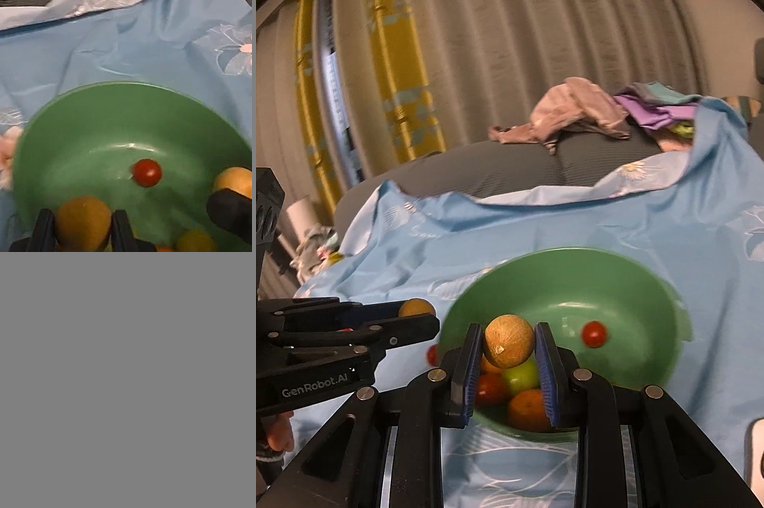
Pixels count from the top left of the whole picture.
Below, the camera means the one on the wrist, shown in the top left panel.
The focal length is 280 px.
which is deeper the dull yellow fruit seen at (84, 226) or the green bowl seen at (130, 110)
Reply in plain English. Probably the green bowl.
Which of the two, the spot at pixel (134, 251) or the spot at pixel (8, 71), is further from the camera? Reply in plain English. That would be the spot at pixel (8, 71).
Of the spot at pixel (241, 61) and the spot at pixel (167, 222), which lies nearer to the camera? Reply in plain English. The nearer one is the spot at pixel (167, 222).
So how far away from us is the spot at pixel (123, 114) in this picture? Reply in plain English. About 28.7 centimeters from the camera.
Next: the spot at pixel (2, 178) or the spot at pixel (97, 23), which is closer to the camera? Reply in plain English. The spot at pixel (2, 178) is closest.
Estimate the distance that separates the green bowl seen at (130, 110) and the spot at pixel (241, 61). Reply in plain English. Estimated: 39.4 centimeters.
